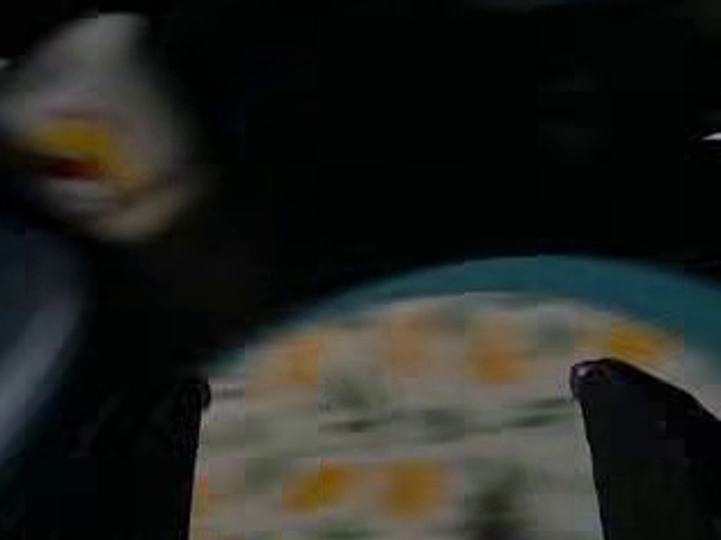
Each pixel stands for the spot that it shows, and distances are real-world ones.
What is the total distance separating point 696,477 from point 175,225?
1.151 ft

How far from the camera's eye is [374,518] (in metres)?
0.20

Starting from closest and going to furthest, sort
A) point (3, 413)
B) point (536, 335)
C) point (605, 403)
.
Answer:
point (605, 403)
point (536, 335)
point (3, 413)

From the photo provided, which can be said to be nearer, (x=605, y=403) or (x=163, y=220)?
(x=605, y=403)

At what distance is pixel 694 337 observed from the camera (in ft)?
0.65

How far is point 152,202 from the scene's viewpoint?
433 millimetres

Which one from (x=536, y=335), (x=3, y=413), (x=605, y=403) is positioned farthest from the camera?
(x=3, y=413)

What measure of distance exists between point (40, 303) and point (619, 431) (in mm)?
332

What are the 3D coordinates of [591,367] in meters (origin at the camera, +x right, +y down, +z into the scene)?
(0.026, 0.011, 0.108)

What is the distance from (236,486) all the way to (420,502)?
0.158ft

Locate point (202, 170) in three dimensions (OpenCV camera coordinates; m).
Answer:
(-0.075, -0.048, 0.442)

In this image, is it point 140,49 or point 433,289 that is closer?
point 433,289

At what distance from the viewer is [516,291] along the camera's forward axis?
0.23 m

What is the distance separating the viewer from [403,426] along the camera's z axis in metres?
0.21

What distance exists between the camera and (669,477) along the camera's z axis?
8.5 cm

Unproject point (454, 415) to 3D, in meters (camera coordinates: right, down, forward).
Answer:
(0.021, 0.032, 0.210)

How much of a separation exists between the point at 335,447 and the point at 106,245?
0.24m

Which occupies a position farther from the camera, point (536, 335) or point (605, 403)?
point (536, 335)

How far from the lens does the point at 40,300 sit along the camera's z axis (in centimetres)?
38.9

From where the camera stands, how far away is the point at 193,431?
10.2 cm

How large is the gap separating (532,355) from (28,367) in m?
0.22

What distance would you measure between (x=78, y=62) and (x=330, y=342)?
0.22 meters

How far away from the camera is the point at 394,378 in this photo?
22.6 centimetres
